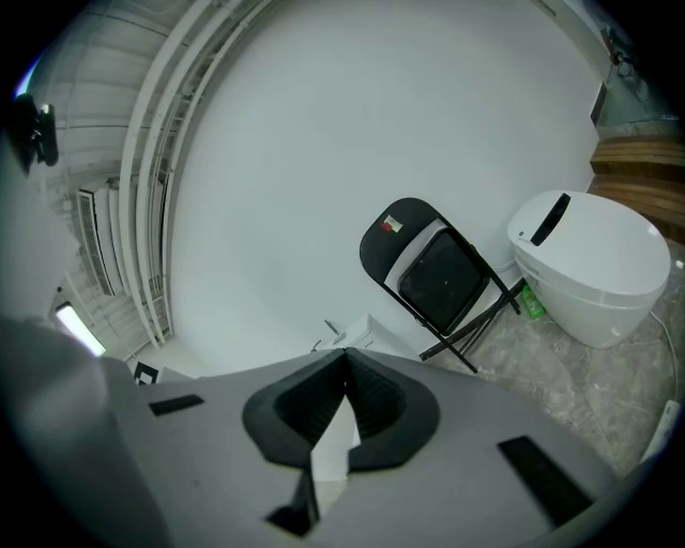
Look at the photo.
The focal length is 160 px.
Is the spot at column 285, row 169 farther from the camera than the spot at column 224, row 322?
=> no
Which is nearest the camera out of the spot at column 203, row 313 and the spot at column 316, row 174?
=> spot at column 316, row 174
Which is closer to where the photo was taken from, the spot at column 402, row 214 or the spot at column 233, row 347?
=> spot at column 402, row 214
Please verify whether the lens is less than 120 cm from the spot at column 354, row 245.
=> yes
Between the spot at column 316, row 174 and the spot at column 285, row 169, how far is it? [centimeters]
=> 20.0
